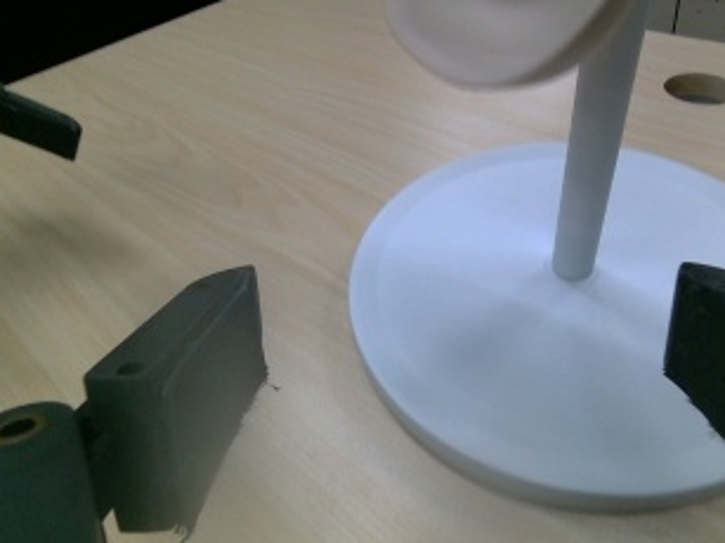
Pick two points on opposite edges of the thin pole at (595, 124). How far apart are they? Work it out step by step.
Actual size ≈ 1.7 cm
Opposite edges: (572, 120), (621, 130)
Apparent size = sqrt((621 - 572)^2 + (130 - 120)^2) = 50 px
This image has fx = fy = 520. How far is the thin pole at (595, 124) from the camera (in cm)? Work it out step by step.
Depth = focal length * actual size / apparent size = 520 * 1.7 / 50 = 17.7 cm
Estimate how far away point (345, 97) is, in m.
0.406
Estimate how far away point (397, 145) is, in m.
0.348
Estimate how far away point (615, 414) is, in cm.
18.4
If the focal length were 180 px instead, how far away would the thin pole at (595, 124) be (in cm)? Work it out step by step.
Depth = focal length * actual size / apparent size = 180 * 1.7 / 50 = 6.1 cm
